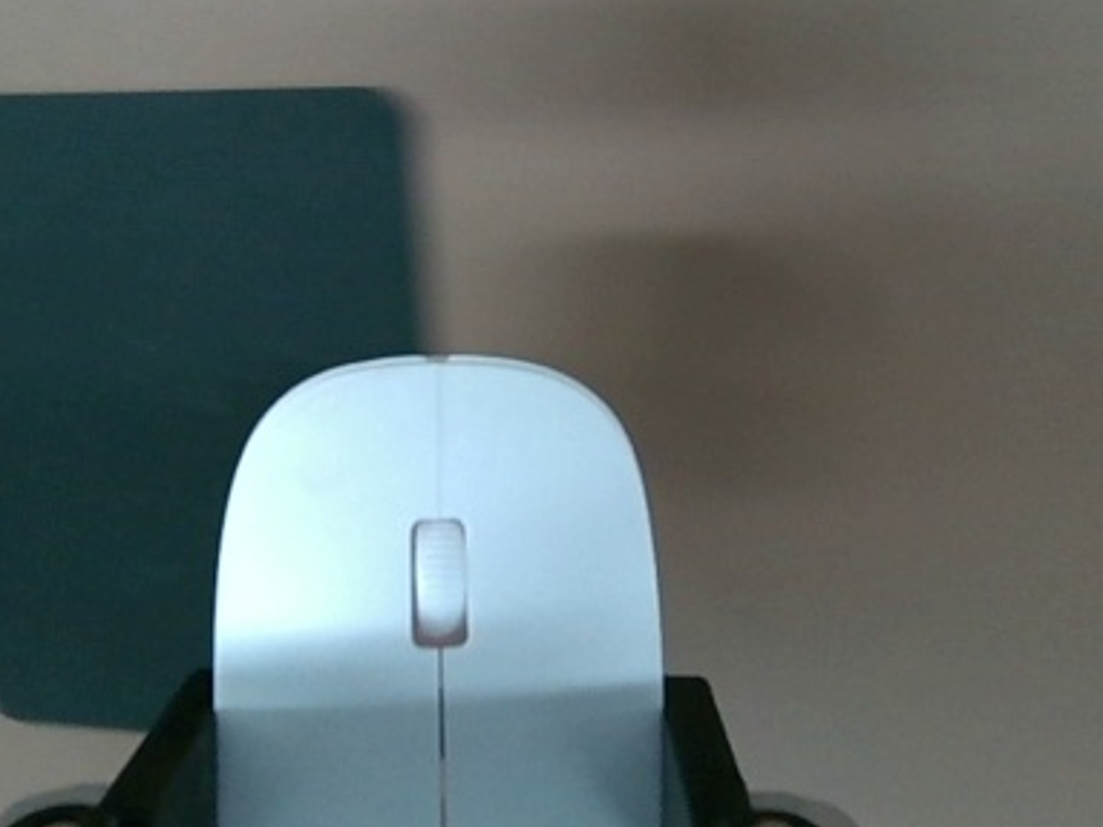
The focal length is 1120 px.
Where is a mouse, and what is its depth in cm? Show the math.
Pixel: (439, 597)
Endpoints: (214, 671), (660, 671)
Size in pixels = 660 − 214 = 446 px
Physical size ≈ 5.9 cm
Depth = focal length × physical size ÷ size in pixels = 1120 × 5.9 ÷ 446 = 14.8 cm
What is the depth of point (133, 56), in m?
0.27
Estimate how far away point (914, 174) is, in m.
0.25
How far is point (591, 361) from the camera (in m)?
0.28
